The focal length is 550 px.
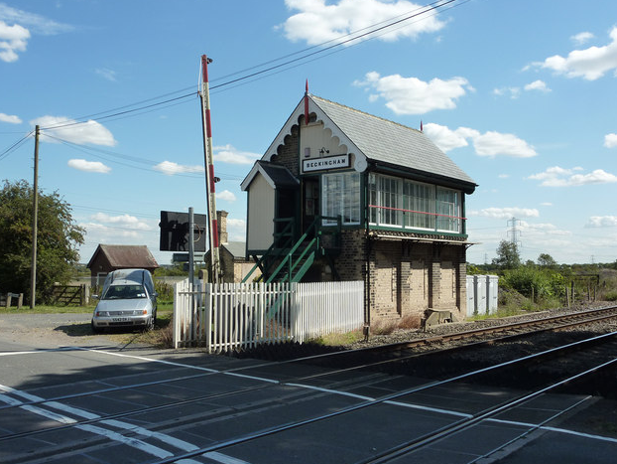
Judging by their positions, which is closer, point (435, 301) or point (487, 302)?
point (435, 301)

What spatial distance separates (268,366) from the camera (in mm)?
10486

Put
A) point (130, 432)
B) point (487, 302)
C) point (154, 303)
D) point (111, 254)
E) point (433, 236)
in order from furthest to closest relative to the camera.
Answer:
point (111, 254)
point (487, 302)
point (433, 236)
point (154, 303)
point (130, 432)

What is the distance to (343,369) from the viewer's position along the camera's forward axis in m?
9.99

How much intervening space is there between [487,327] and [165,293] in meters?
29.9

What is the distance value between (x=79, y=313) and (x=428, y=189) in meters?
16.4

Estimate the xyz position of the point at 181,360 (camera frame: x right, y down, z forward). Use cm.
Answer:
(-259, 260, 1123)

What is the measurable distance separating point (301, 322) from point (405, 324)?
213 inches

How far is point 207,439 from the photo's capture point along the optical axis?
5684 mm

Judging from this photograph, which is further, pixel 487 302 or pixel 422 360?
pixel 487 302

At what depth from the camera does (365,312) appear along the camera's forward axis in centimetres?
1741

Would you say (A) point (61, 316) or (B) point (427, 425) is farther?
(A) point (61, 316)

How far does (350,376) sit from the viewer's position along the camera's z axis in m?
9.35

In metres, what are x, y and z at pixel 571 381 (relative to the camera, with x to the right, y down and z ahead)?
(4.25, 2.40, 8.94)

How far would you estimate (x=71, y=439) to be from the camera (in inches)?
223

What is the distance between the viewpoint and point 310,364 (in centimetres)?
1065

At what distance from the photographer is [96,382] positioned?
28.9ft

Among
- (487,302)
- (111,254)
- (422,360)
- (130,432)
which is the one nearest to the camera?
(130,432)

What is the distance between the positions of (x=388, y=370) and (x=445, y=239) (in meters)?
12.3

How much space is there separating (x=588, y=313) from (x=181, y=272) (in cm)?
6188

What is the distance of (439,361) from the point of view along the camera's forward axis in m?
10.9

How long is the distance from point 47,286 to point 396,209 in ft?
79.4

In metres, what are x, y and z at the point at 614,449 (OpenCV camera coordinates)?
(2.98, 2.12, 5.40)
